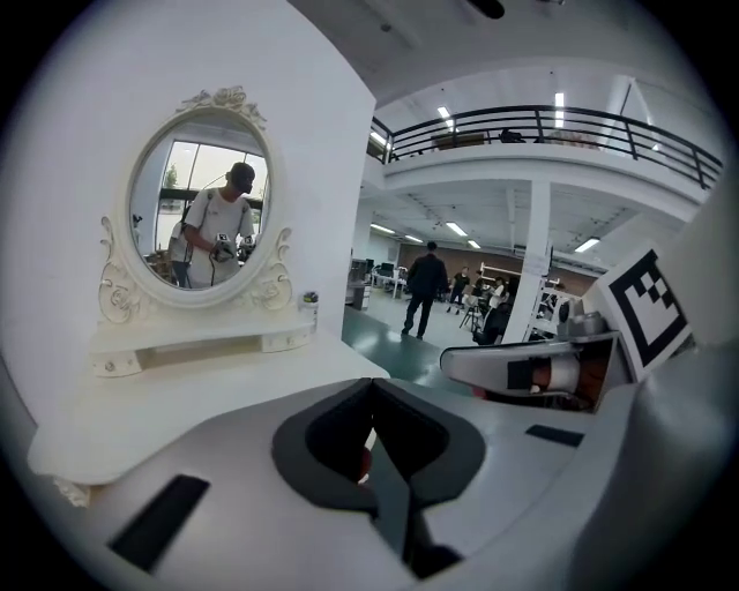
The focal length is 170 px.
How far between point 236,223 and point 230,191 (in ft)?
0.354

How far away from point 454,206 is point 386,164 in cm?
175.6

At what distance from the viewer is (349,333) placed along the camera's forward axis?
2601 millimetres

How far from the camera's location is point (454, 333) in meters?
3.621

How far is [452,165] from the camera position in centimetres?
196.1

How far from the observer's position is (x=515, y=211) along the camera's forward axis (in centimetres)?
268.9

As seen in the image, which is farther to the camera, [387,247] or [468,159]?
[387,247]

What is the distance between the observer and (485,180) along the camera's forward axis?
1747mm

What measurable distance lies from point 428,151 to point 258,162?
10.383 feet

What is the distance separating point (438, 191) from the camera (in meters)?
2.617

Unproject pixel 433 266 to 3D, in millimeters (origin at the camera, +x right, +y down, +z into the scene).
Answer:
(1080, -496, 2801)

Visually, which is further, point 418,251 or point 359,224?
point 418,251

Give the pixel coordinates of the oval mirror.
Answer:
[201,203]

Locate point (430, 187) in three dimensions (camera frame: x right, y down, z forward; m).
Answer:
(0.982, -1.747, 2.465)

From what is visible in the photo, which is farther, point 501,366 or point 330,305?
point 330,305

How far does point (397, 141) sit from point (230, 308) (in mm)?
3761

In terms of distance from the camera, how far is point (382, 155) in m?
2.802

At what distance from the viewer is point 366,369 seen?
532 mm
